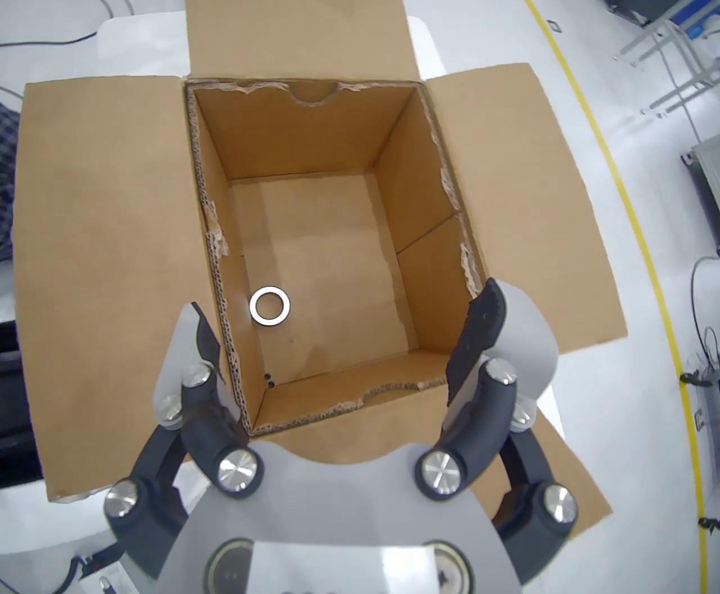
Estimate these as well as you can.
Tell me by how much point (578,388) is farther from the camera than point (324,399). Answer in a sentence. The camera's distance to point (578,388) is greater than its distance to point (324,399) by 976 millimeters.
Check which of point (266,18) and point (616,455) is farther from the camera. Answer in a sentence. Of point (266,18) and point (616,455), the one with the larger depth is point (616,455).
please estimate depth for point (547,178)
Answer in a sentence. In camera coordinates, point (547,178) has a depth of 256 millimeters.
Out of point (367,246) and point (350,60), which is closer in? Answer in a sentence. In this photo, of point (367,246) and point (350,60), the one closer to the camera is point (350,60).
